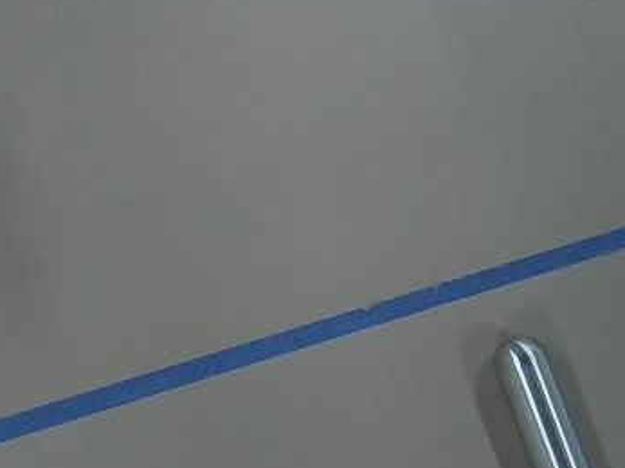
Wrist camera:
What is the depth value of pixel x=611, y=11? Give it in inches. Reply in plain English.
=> 16.1 inches or so.
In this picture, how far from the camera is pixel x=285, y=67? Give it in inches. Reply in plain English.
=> It's roughly 15.3 inches from the lens.
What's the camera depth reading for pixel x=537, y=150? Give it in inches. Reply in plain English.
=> I'd estimate 15.7 inches.
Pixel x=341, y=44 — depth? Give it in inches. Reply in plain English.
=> Around 15.4 inches.
